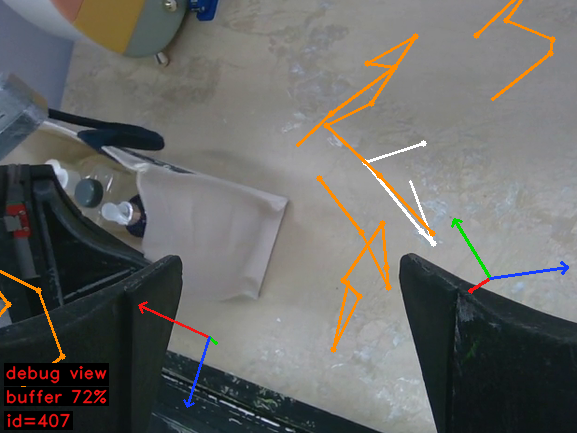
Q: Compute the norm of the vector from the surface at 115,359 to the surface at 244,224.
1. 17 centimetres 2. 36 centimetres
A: 2. 36 centimetres
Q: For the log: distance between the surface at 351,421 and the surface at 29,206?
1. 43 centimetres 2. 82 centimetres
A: 1. 43 centimetres
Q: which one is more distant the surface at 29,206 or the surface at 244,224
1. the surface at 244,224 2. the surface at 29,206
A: 1. the surface at 244,224
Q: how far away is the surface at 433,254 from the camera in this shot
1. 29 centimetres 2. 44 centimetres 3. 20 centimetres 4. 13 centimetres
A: 2. 44 centimetres
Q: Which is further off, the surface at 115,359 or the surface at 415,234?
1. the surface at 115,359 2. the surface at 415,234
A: 2. the surface at 415,234
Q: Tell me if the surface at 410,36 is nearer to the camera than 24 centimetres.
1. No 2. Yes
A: 1. No
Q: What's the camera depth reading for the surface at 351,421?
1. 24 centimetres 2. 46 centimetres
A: 2. 46 centimetres
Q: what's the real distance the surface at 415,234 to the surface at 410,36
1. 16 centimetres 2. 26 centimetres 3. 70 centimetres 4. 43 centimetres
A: 2. 26 centimetres
